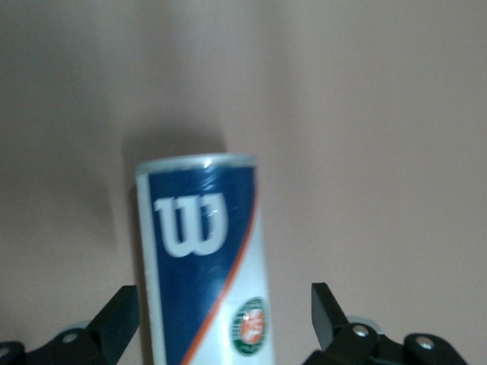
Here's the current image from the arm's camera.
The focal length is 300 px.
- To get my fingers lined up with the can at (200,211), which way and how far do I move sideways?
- 1.3 cm left.
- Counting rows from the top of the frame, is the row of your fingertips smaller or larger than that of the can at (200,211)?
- Larger.
